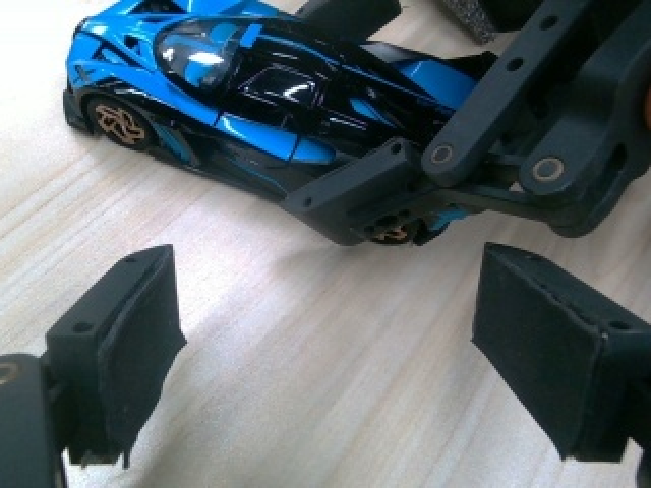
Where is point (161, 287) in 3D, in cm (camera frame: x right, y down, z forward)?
(-3.1, 0.8, 8.0)

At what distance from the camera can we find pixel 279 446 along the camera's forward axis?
115 mm

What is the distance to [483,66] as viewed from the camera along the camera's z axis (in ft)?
0.481

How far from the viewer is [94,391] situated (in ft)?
0.191

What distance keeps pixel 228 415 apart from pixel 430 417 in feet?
0.186

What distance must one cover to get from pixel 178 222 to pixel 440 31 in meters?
0.156

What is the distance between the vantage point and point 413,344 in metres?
0.137

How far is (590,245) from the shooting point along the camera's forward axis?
17.2 cm

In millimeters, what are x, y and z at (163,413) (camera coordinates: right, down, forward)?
(-42, 44, 111)

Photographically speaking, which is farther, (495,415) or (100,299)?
(495,415)

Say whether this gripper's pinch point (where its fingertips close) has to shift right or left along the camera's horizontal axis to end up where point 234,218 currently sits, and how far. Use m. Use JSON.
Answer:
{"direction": "left", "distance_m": 0.029}

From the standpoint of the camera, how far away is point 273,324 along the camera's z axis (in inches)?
5.08

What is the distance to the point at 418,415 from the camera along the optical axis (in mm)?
127

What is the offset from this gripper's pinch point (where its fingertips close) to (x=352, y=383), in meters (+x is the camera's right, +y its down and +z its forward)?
(0.008, 0.033, 0.014)

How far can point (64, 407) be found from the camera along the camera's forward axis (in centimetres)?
5.6

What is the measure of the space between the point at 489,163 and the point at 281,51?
7.0 cm

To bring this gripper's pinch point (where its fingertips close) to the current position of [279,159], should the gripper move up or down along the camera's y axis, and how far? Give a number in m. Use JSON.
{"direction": "up", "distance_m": 0.031}

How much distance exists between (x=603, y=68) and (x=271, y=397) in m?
0.105

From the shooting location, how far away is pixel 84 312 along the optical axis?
0.207 feet

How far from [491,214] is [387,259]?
0.047m

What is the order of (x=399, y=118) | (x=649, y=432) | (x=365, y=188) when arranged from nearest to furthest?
(x=649, y=432), (x=365, y=188), (x=399, y=118)

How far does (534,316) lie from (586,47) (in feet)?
0.211

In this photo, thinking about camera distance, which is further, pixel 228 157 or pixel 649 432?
pixel 228 157

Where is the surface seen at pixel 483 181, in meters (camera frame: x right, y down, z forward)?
(0.035, -0.014, 0.103)

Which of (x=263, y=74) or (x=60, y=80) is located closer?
(x=263, y=74)

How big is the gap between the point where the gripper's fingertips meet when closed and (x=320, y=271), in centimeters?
2.8

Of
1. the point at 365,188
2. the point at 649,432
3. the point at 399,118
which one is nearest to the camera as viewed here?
the point at 649,432
